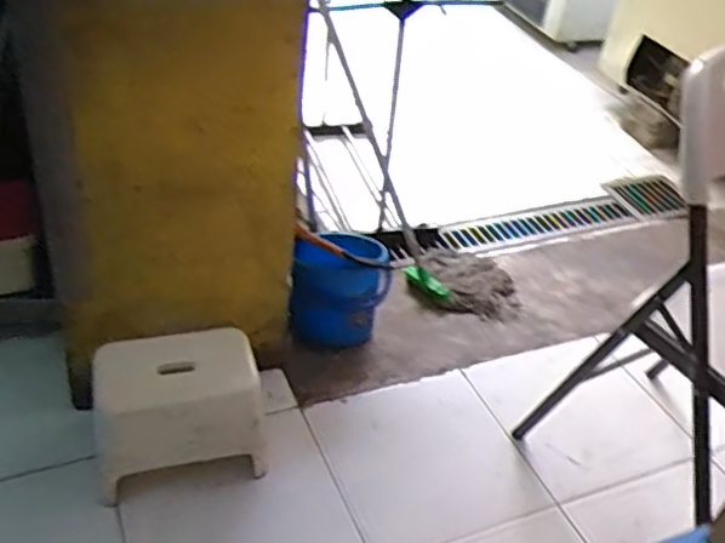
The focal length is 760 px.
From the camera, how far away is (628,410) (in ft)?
5.790

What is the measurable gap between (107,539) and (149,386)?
0.290 m

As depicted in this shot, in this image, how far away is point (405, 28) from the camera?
6.866ft

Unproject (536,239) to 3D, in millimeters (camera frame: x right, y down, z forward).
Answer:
(604, -112, 2630)

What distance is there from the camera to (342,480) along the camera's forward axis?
1.540 meters

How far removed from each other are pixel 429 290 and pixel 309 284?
1.585 feet

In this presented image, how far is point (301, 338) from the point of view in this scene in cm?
180.1

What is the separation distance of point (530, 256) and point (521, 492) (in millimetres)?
1080

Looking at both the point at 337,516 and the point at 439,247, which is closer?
the point at 337,516

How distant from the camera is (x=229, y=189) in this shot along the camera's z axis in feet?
4.698

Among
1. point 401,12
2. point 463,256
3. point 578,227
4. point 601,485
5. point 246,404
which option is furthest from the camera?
point 578,227

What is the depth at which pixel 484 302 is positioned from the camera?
2.145 metres

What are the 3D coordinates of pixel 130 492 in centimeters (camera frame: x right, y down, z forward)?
(-44.5, 42.4, 145.2)

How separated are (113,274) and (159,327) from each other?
16.4 centimetres

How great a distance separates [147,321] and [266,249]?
1.115 ft

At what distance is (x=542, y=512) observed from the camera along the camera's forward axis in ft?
5.054

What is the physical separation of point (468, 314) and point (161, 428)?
39.48 inches

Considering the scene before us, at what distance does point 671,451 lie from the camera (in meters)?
1.789

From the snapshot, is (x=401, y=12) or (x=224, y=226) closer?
(x=224, y=226)

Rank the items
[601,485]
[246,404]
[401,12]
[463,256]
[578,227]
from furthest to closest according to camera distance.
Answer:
[578,227] → [463,256] → [401,12] → [601,485] → [246,404]

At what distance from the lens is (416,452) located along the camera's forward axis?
1607 millimetres

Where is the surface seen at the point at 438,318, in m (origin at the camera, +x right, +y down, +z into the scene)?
(0.216, 0.133, 2.158)

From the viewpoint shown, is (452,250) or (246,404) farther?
(452,250)
